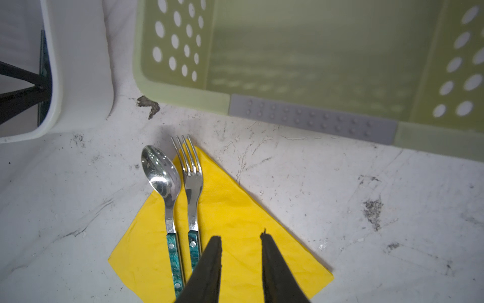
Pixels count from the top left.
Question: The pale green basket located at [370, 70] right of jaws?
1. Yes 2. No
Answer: 1

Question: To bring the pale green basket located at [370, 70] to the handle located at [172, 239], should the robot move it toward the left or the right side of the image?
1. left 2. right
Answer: 1

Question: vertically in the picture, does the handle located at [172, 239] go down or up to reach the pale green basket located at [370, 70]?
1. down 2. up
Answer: 2

